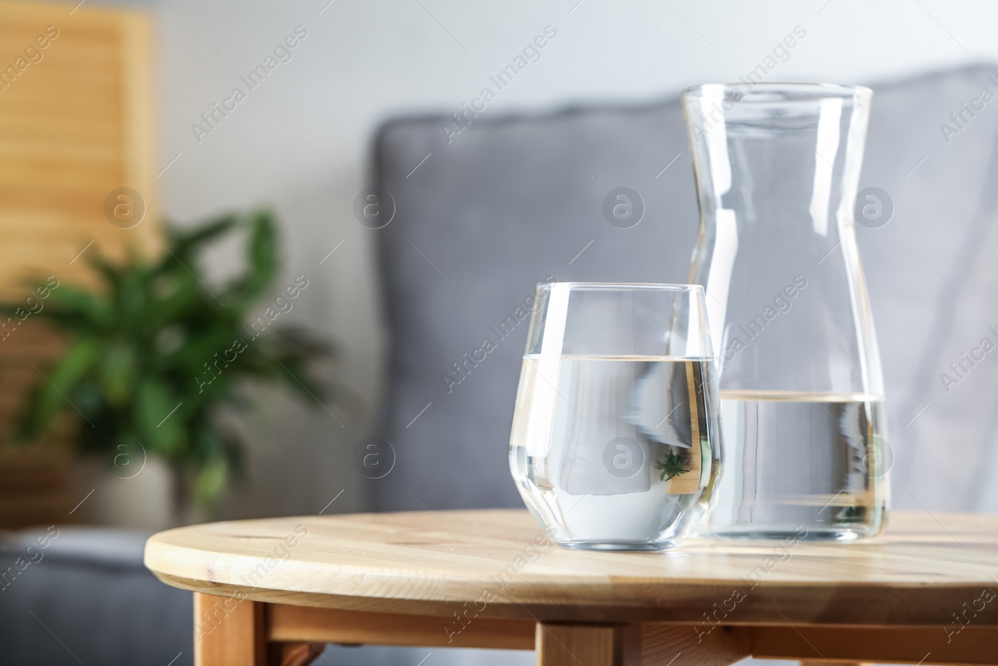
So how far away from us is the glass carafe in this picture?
73.3 cm
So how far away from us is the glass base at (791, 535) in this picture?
72.1 cm
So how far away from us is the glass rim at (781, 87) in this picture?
74.4 cm
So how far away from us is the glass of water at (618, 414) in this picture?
65.7 cm
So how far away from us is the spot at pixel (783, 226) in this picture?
74.0 cm
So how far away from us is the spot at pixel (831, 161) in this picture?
74.9 cm
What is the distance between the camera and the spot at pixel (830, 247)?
73.9 cm
